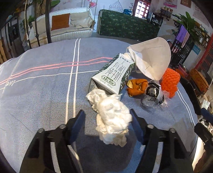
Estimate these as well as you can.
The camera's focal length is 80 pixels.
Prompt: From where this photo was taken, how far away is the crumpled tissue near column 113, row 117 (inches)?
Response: 3.6 in

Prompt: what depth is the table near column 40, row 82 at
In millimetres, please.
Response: 140 mm

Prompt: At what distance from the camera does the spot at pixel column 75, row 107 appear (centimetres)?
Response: 13.2 cm

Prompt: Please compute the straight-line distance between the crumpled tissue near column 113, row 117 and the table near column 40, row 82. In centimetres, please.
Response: 17.5 cm

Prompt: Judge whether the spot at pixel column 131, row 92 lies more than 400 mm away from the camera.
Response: No

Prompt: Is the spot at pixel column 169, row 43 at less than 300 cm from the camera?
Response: Yes

